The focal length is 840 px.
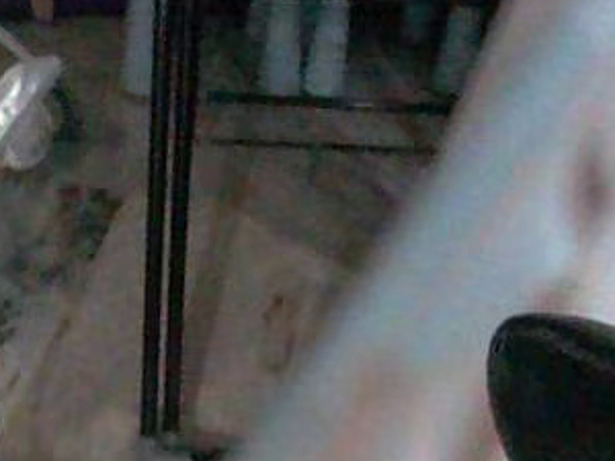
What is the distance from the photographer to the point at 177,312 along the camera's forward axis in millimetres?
815

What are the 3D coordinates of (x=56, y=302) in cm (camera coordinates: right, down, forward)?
(-31.0, 8.8, 98.8)

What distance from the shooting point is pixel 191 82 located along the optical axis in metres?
0.728

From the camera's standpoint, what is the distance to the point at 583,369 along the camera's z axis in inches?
3.41

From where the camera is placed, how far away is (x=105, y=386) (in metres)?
0.902

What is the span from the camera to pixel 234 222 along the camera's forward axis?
1142 mm

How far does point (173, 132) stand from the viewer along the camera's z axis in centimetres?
73.9

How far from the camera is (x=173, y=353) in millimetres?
829

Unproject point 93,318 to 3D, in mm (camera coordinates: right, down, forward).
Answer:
(-260, 106, 976)

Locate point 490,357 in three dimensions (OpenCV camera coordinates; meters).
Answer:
(0.022, 0.016, 0.106)

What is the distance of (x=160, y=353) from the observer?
848mm

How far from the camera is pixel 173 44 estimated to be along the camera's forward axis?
2.325ft
